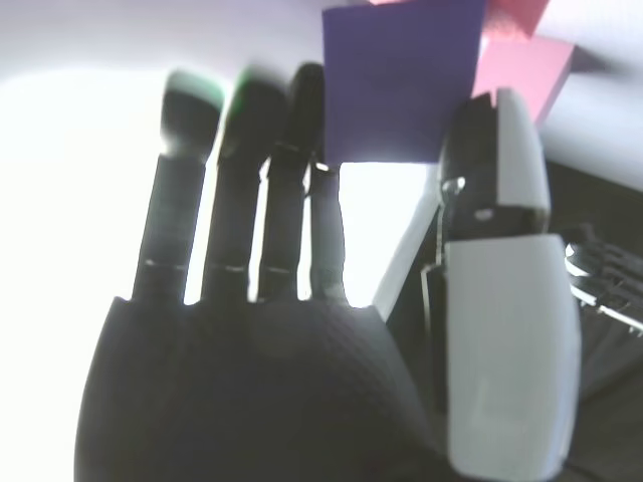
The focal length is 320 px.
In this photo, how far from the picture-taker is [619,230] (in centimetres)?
60.9

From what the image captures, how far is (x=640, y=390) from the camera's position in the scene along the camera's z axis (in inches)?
23.29

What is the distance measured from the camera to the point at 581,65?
0.825 feet

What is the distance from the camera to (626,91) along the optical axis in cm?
25.5

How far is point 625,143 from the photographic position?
1.207 ft

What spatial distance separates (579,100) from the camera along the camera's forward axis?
318mm

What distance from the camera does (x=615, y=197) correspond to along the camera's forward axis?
0.61 metres

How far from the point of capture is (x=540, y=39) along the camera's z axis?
23.3 cm
